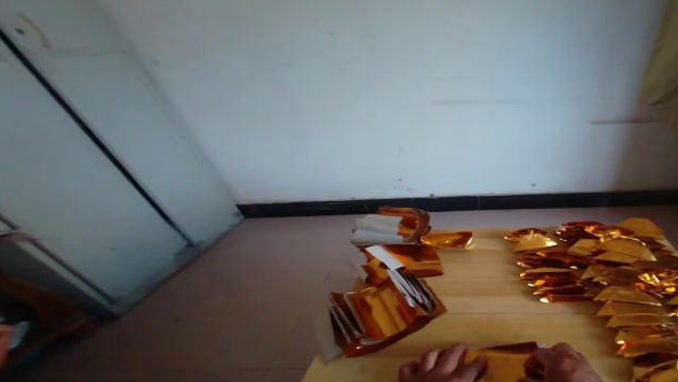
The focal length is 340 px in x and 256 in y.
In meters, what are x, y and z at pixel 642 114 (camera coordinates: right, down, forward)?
(1.224, -0.452, 1.131)

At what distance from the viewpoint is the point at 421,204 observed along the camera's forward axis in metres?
1.83

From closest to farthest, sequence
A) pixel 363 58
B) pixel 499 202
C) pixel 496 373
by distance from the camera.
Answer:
pixel 496 373
pixel 363 58
pixel 499 202

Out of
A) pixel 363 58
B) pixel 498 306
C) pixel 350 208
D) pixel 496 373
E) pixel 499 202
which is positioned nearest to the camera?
pixel 496 373

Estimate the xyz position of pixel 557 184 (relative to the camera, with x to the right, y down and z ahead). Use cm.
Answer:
(103.6, -6.4, 144.1)

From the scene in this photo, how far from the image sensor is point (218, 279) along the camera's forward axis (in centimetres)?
183.8

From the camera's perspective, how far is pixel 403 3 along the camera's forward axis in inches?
54.47

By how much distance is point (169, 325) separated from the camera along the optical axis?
1.59 m

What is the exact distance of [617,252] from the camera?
1.515 feet

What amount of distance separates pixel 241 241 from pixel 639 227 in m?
1.96

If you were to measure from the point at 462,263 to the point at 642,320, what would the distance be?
0.32 metres

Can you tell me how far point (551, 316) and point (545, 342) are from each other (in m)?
0.06

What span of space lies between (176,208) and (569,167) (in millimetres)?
1802

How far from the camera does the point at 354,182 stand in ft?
5.92

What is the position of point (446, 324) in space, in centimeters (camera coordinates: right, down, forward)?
(14.7, 26.0, 45.9)

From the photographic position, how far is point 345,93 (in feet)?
5.26

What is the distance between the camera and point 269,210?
2172 millimetres

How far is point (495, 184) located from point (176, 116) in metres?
1.44

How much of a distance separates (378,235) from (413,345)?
10.25 inches

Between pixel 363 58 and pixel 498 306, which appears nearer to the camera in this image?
pixel 498 306

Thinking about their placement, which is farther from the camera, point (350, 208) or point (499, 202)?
point (350, 208)

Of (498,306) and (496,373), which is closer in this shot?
(496,373)

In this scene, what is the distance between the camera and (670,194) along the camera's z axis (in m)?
1.26
